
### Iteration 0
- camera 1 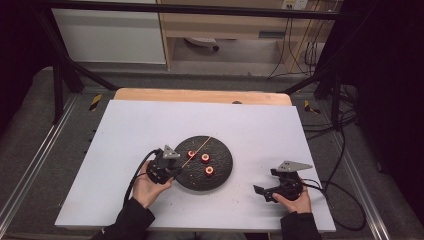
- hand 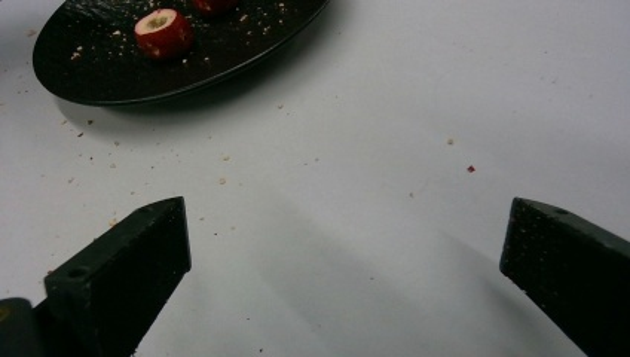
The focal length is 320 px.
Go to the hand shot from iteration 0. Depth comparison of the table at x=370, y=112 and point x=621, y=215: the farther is the table at x=370, y=112.
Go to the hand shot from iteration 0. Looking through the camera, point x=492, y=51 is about 16.4 cm away.

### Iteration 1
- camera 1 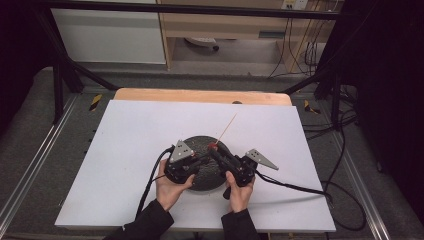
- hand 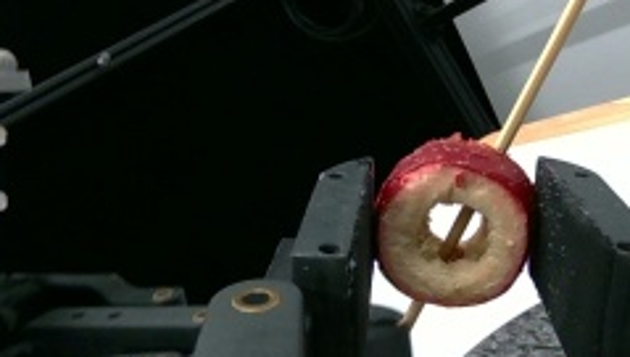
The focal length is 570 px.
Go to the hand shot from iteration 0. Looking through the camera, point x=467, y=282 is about 10.7 cm away.

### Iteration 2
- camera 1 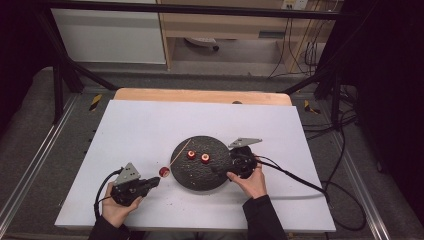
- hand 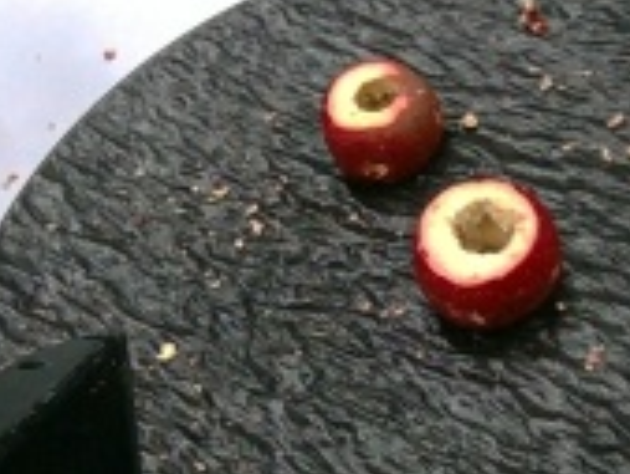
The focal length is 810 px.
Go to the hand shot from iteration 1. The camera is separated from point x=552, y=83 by 173.2 cm.
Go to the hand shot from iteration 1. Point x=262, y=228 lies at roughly 145.3 cm from the camera.
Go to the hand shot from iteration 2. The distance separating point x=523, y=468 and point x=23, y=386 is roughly 9.8 cm.
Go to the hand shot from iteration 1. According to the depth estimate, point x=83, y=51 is 128.6 cm from the camera.
